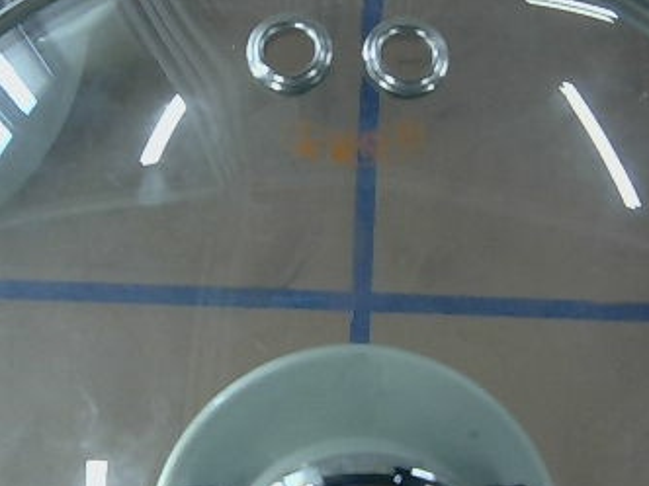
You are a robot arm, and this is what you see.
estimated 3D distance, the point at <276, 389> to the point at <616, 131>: 10.7 cm
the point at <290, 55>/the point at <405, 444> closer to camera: the point at <405, 444>
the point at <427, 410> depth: 15.4 cm
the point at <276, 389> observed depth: 15.4 cm
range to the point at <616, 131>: 21.0 cm
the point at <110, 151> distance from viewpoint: 21.0 cm
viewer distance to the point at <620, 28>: 19.8 cm
